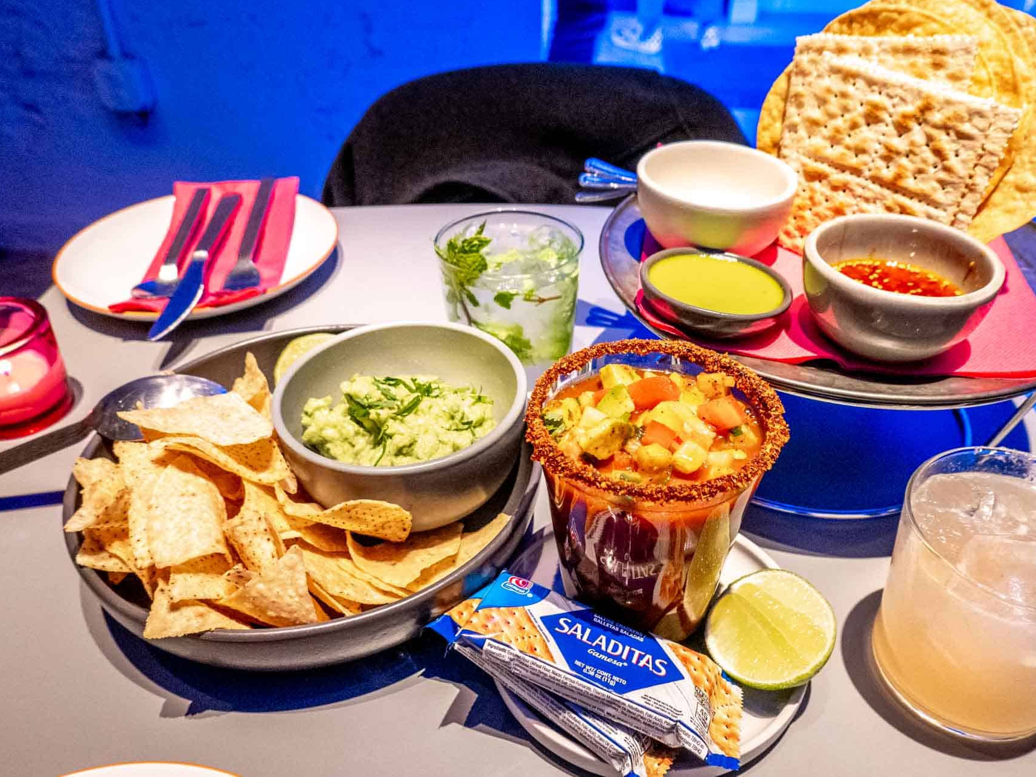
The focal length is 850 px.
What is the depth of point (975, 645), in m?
0.322
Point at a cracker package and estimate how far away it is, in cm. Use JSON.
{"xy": [605, 666], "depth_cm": 31.6}
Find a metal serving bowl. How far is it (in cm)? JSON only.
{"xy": [338, 629], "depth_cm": 31.8}
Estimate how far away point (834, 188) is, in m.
0.524
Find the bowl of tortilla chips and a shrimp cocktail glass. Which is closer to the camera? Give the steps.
Bowl of tortilla chips: at (262, 537), depth ≈ 35.0 cm
Shrimp cocktail glass: at (649, 473), depth ≈ 31.7 cm
Depths: 31.7 < 35.0
Closer: shrimp cocktail glass
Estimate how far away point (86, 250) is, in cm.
59.7
